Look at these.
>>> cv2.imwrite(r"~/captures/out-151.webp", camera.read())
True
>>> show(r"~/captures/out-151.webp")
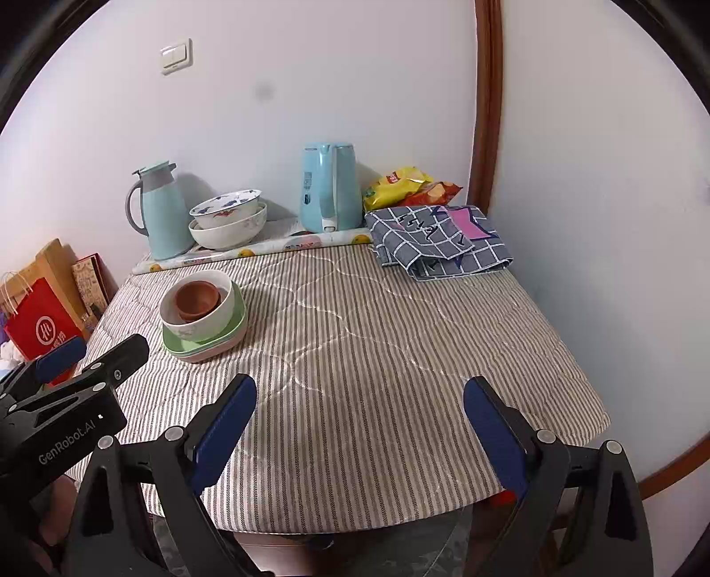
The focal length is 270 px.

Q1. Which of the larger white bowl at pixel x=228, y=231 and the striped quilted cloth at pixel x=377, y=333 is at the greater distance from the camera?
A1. The larger white bowl

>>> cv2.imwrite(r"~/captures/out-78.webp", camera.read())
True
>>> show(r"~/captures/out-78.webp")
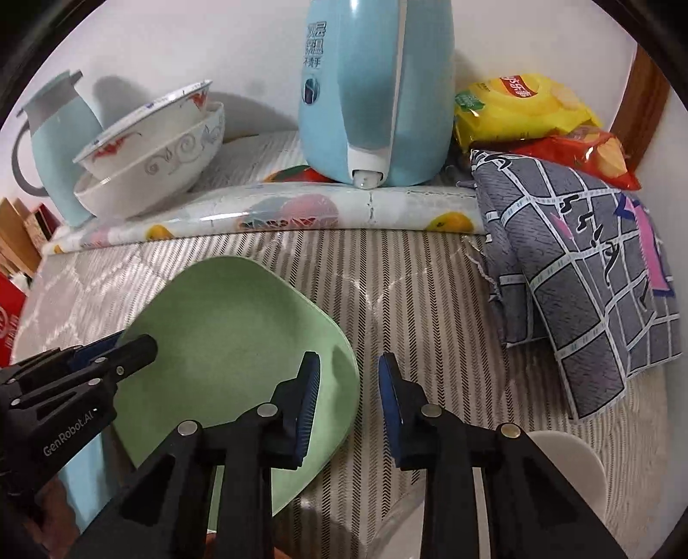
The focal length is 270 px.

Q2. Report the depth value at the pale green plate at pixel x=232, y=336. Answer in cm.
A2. About 15.4 cm

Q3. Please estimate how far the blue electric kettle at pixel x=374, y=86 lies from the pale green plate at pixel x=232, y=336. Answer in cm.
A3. About 16.2 cm

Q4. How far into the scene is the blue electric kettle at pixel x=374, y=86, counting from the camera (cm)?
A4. About 9.9 cm

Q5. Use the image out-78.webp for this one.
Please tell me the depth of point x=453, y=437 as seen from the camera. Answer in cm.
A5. About 6.3 cm

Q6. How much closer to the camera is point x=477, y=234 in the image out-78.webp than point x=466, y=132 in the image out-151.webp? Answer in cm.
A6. 42.9 cm

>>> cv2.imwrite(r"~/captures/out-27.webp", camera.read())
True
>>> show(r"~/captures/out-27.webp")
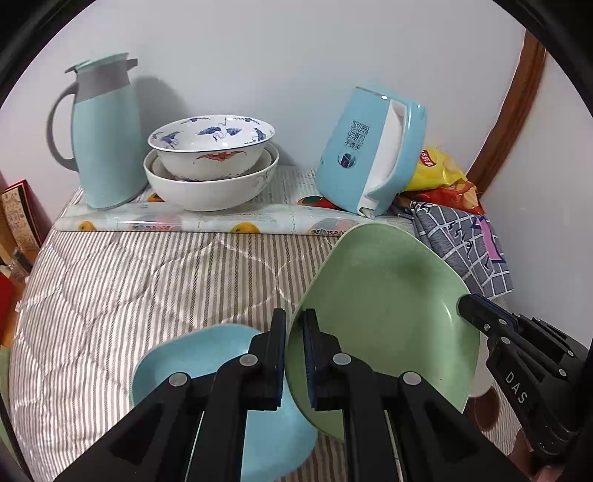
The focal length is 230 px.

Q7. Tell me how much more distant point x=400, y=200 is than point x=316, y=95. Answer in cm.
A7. About 6.5 cm

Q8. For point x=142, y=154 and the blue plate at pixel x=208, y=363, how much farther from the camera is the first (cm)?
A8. About 10.0 cm

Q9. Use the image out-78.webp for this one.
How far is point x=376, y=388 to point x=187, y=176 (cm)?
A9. About 23.9 cm

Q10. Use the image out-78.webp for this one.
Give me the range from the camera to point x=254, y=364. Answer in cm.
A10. About 14.7 cm

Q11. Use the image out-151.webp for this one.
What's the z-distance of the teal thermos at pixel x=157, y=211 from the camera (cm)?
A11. About 48.7 cm

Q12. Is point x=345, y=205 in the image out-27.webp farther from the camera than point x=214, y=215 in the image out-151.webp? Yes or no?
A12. No

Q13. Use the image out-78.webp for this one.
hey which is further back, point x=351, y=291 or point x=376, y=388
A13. Point x=351, y=291

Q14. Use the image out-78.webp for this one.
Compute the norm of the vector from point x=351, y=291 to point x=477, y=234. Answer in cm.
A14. About 11.7 cm

